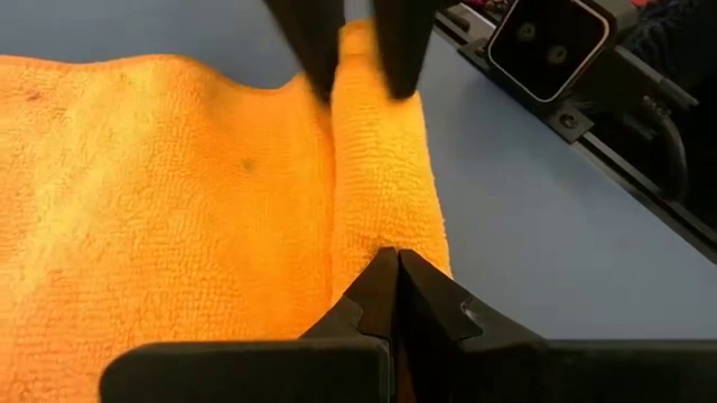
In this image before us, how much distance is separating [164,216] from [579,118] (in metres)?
0.200

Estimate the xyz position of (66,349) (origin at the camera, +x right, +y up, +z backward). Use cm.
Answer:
(-7.9, -3.9, -9.6)

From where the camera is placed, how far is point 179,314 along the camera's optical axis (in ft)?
0.346

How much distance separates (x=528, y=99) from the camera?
0.187 meters

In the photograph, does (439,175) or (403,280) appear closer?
(403,280)

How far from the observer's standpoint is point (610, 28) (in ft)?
0.480

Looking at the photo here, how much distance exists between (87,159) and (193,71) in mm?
56

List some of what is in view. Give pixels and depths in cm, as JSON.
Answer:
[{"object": "rolled ridge", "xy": [381, 213], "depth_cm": 11.0}]

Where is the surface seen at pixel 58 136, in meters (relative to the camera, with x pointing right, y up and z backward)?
(-0.112, 0.025, -0.133)

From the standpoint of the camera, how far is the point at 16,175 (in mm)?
121

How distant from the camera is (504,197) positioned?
0.531 ft

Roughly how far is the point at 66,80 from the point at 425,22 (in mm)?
145

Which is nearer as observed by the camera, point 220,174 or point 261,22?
point 220,174

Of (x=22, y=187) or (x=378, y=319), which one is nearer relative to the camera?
(x=378, y=319)

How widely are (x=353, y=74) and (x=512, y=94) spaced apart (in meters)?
0.105

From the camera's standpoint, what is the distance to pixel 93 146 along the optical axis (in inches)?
5.21

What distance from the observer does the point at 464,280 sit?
136 millimetres

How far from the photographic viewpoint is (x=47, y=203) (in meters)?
0.118
